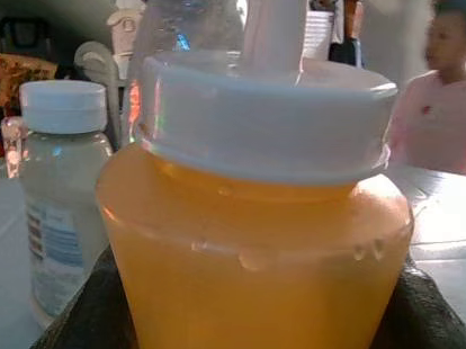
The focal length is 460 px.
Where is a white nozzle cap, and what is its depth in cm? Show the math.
Position in the image: (56, 107)
Opposite edges: (21, 106), (105, 106)
Size in the image = 105 - 21 = 84 px
True size ≈ 3.7 cm
Depth = focal length × true size / size in the image = 460 × 3.7 / 84 = 20.3 cm
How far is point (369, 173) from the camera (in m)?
0.060
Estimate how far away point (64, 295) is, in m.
0.228
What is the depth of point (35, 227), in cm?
22.1
